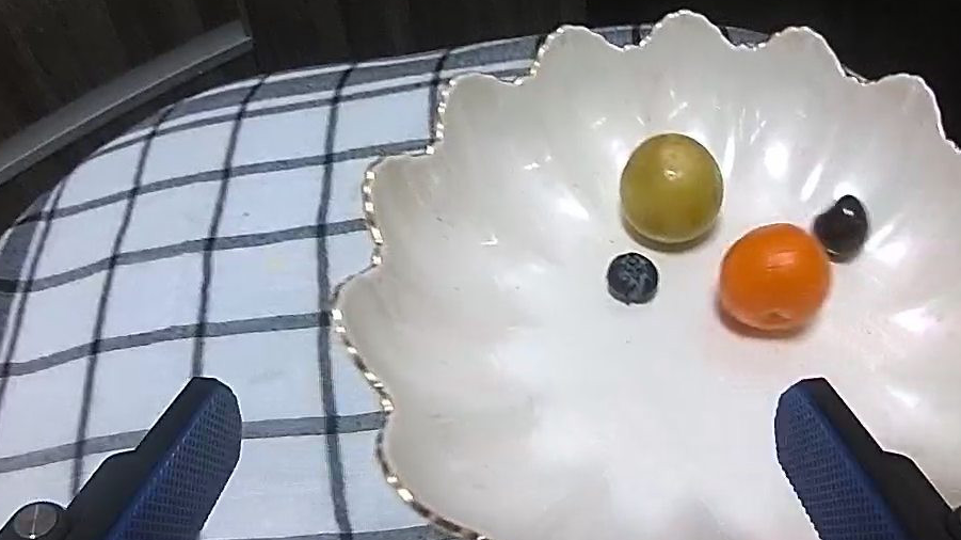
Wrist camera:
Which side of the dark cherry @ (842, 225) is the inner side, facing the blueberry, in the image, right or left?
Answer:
left
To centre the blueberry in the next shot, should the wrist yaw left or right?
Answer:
right
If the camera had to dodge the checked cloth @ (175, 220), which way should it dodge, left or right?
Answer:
right
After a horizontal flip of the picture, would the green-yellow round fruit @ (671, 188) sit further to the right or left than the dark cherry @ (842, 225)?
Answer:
right
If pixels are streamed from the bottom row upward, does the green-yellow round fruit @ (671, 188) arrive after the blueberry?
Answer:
yes
